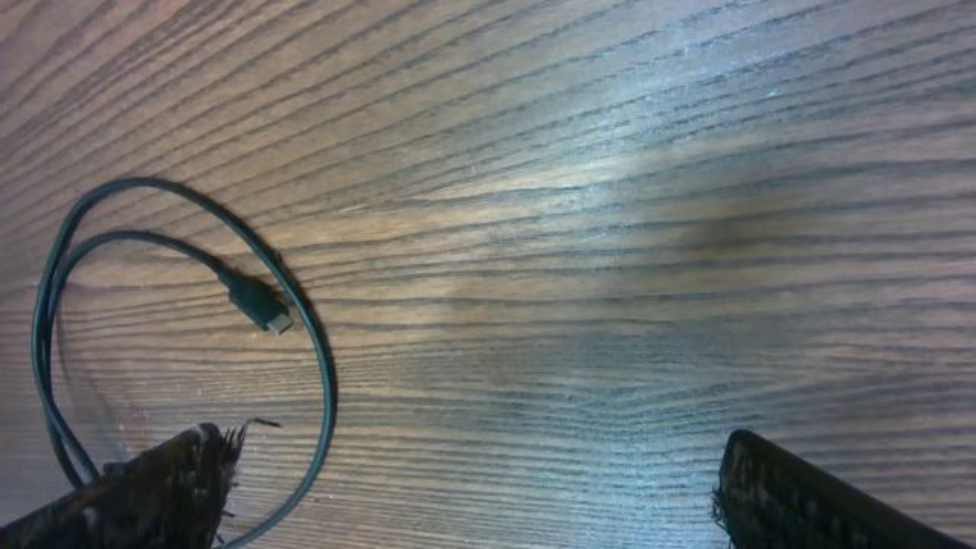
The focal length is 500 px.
What's the horizontal offset of the small plug at pixel (252, 295) from the tool tip in this view?
[a] left: 0.095 meters
[b] right: 0.095 meters
[a] left: 0.095 meters
What is the projected distance from the fingertips to the small plug at pixel (252, 295) along the approach direction?
[a] 0.052 meters
[b] 0.075 meters
[c] 0.036 meters
[d] 0.107 meters
[d] 0.107 meters
